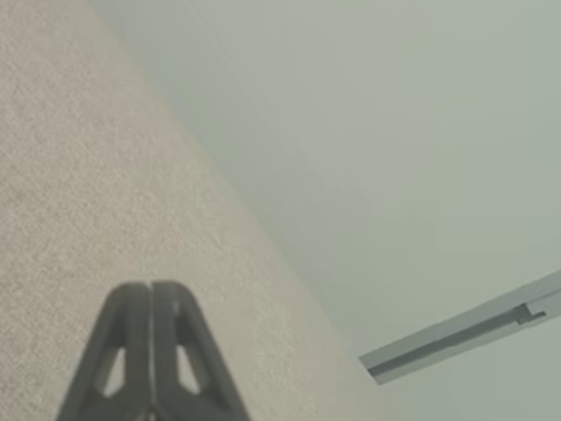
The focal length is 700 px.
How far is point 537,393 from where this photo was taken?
1.01 metres

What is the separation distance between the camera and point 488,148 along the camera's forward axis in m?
0.84

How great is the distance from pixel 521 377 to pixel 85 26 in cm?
80.3

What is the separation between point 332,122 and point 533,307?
0.35 metres

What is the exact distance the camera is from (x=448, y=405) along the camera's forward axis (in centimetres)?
103.2

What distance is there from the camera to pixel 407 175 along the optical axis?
865mm

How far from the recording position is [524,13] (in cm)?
76.0

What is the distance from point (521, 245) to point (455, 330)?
14.9 cm

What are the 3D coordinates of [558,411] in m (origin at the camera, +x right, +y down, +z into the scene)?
(0.379, 0.278, 1.020)

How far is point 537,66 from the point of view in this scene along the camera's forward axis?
2.577ft

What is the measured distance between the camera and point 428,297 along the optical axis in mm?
955

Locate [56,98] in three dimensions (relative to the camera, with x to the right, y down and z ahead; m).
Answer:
(-0.107, -0.054, 0.328)

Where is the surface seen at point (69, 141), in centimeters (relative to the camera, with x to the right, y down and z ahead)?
(-9.7, -3.2, 31.5)

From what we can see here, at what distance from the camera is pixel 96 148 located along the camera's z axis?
33.6 centimetres

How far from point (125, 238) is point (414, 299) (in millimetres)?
696

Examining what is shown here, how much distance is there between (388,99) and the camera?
81.8cm
